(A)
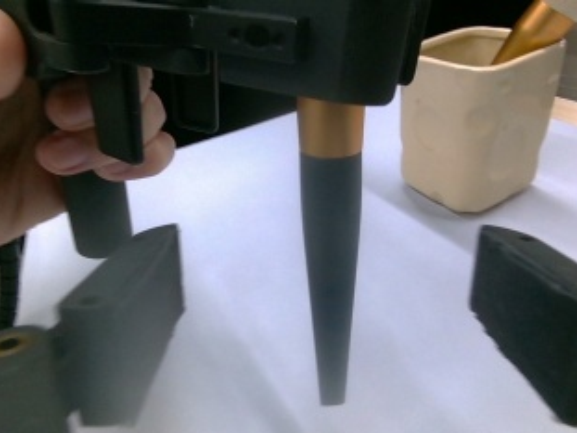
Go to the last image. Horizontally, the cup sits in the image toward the right.
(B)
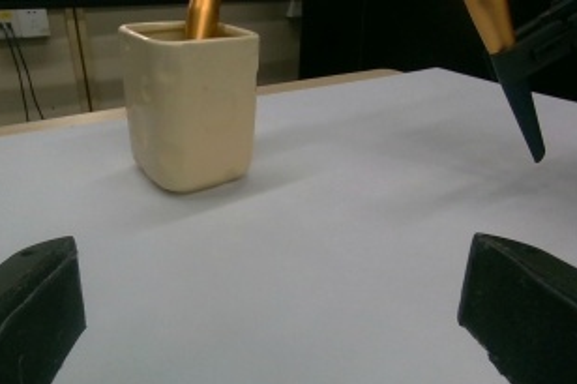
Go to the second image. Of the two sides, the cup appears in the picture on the left.
